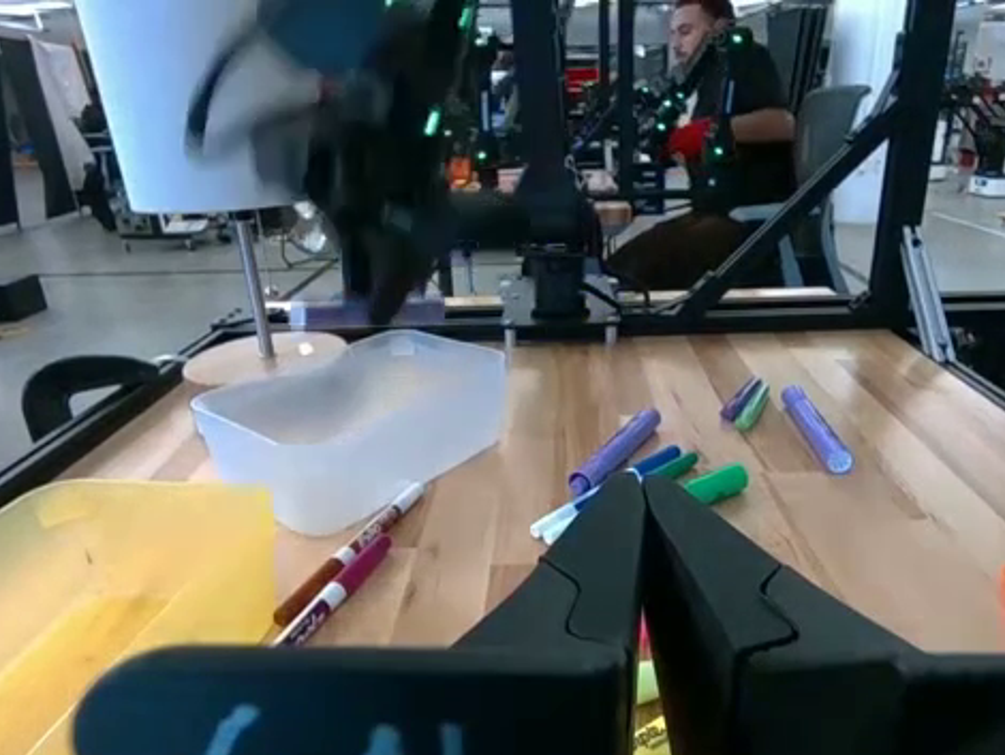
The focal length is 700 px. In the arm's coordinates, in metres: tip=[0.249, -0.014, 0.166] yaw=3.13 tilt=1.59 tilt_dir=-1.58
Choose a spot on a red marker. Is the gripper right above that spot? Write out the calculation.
Red marker: at (351, 578)
Going straight down, the gripper lands: below the image
Offset right in the image ≈ -0.139 m
Offset up in the image ≈ 0.215 m
Image right, in the arm's axes = (cos(yaw), sin(yaw)) = (cos(3.13), sin(3.13)) = (-1.000, 0.012)
Image up, in the arm's axes = (-sin(yaw), cos(yaw)) = (-0.012, -1.000)
Move = offset right × image right + offset up × image up = -0.139 × (-1.000, 0.012) + 0.215 × (-0.012, -1.000) = (0.136, -0.217) m
Goal = tip + move = (0.249, -0.014) + (0.136, -0.217) = (0.385, -0.231) m
Length of the move = √(0.136² + (-0.217)²) = 0.256 m
Lined up (within 0.02 m)? 0.256 ≥ 0.02, so no
